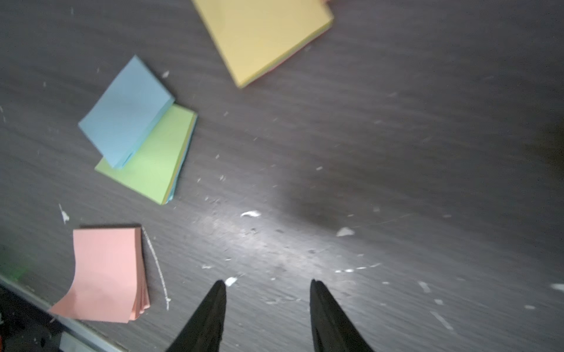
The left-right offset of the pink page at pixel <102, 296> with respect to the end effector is 16 centimetres left.
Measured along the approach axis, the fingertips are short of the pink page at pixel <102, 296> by 6 centimetres.
